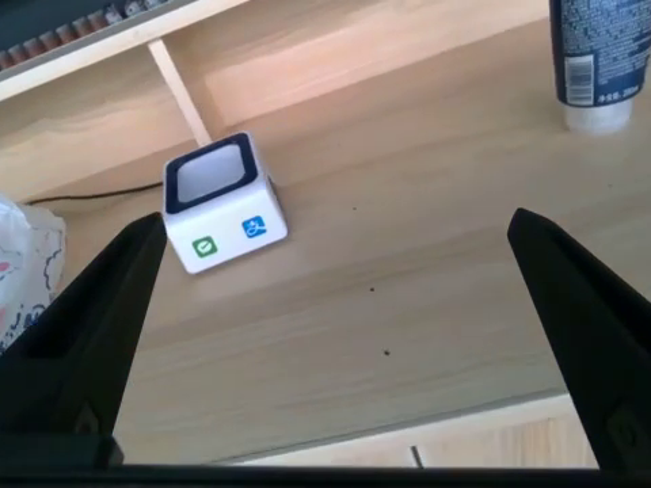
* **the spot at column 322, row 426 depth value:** 25.7 centimeters
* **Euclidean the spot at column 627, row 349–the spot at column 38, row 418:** 9.5 centimeters
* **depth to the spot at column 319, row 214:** 41.1 centimeters
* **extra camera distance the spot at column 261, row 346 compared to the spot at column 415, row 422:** 7.1 centimeters
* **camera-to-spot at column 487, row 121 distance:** 44.5 centimeters
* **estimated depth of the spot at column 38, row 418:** 6.3 centimeters
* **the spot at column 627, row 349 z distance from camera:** 7.8 centimeters
